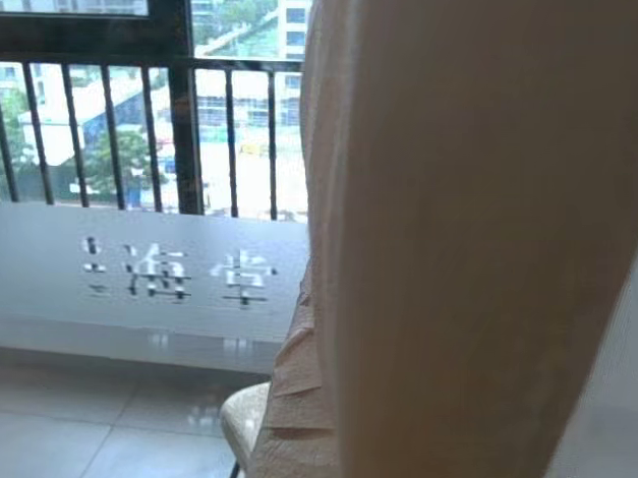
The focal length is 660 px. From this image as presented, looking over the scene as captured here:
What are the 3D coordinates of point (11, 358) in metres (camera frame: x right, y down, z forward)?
(-1.108, 0.436, 2.315)

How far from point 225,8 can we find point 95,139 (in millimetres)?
573

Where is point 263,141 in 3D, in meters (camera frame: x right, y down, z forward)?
(-0.165, -0.282, 1.980)

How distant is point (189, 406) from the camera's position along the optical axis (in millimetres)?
2108

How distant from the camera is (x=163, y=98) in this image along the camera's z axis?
1.978 metres

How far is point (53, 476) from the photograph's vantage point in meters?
1.830

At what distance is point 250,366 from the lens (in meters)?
2.171

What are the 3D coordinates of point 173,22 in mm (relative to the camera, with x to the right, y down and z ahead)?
(-412, -609, 1901)

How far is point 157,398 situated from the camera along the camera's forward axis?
7.015 ft

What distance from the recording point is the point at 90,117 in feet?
6.643

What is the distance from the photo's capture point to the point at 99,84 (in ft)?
6.506

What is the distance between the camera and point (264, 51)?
6.251 ft

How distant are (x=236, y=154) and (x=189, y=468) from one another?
0.946m

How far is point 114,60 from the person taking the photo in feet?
6.411
